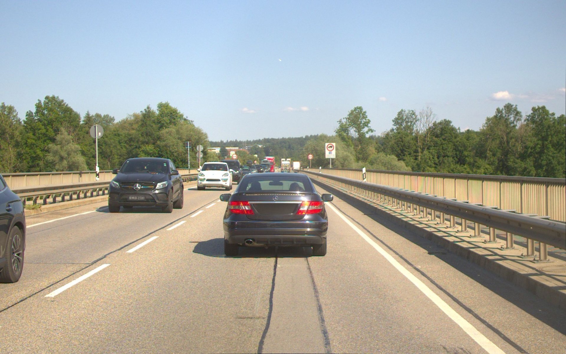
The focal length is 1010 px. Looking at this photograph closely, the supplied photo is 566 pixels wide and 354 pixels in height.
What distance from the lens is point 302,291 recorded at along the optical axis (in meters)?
12.3

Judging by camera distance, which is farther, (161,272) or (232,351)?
(161,272)

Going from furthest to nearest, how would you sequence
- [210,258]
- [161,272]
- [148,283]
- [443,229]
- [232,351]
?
[443,229] > [210,258] > [161,272] > [148,283] > [232,351]

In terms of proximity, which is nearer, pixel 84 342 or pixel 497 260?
pixel 84 342

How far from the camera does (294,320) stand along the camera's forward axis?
33.0 ft

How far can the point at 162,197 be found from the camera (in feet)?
102

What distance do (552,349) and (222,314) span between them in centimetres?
340

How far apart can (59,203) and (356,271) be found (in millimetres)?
19573

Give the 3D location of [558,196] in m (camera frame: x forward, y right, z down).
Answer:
(17.37, 4.76, 0.39)

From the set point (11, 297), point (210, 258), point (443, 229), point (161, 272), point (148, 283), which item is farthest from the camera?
point (443, 229)

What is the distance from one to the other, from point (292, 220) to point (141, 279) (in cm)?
292

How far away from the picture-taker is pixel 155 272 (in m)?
14.3

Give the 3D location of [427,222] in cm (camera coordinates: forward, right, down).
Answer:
(2379, 344, 115)

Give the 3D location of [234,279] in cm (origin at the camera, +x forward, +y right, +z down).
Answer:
(1346, -62, 141)

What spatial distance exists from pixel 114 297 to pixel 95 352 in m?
3.32

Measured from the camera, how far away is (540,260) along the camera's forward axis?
46.3 feet

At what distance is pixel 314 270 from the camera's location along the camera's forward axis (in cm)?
1479

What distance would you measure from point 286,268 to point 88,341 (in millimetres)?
6532

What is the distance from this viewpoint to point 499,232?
1684cm

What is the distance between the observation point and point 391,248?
61.0 ft

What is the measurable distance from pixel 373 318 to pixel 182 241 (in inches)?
395

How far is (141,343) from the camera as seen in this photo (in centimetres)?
860

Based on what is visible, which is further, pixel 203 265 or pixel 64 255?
pixel 64 255
